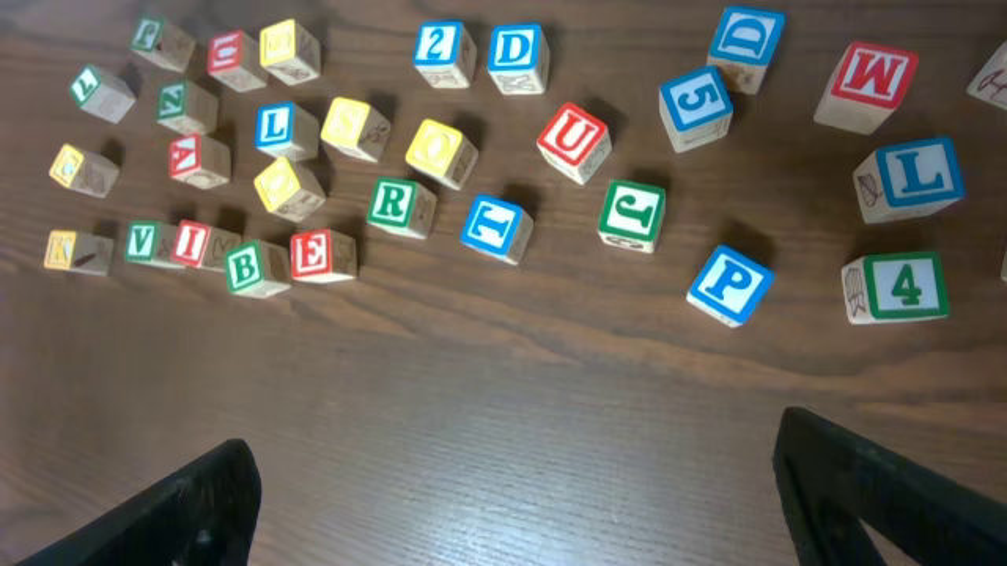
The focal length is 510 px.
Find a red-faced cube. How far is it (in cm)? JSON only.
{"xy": [575, 143], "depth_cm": 28.5}
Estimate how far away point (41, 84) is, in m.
0.488
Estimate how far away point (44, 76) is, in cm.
48.8
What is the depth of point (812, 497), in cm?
8.4
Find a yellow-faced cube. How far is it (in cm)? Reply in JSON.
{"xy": [442, 154], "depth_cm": 31.0}
